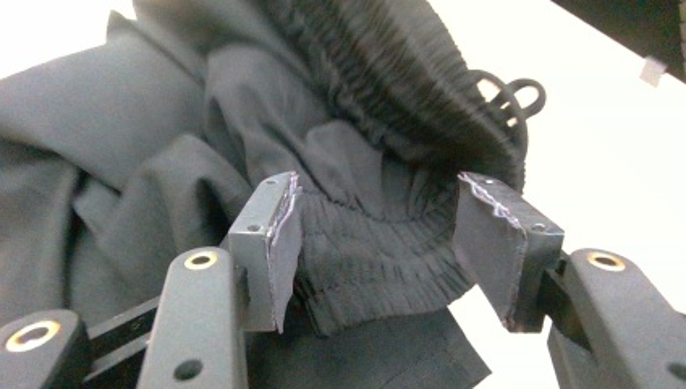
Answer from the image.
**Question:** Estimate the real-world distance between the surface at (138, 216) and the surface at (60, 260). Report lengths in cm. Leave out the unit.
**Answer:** 3.3

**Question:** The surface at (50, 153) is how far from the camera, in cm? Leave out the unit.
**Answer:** 15.4

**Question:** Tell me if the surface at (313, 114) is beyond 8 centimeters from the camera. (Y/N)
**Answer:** Y.

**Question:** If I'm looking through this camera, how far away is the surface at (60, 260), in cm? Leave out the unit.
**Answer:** 14.0

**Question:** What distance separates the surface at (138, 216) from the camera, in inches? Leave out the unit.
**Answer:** 5.8

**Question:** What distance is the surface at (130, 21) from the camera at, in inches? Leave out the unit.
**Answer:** 7.4

